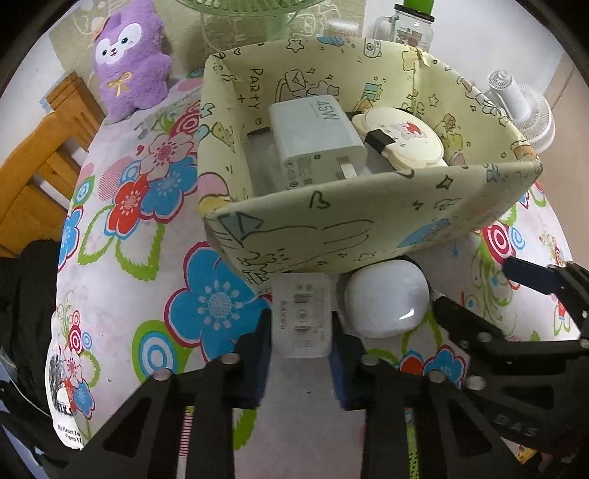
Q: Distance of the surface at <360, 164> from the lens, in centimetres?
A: 11.2
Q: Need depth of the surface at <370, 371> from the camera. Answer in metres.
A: 0.070
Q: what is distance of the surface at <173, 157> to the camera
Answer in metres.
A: 0.193
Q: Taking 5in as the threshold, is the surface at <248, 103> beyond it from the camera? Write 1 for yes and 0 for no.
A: 1
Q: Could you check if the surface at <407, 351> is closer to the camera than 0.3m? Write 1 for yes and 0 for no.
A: 1
